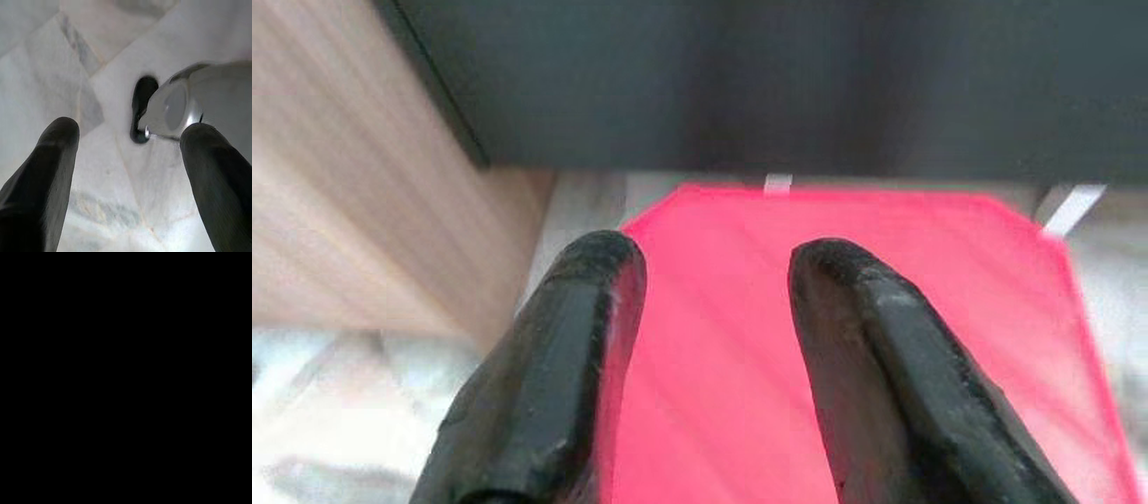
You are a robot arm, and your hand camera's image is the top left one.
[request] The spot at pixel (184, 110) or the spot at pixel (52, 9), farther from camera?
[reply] spot at pixel (52, 9)
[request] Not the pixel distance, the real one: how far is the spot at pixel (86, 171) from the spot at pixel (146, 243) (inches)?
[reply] 11.8
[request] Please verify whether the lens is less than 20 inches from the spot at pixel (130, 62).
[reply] no
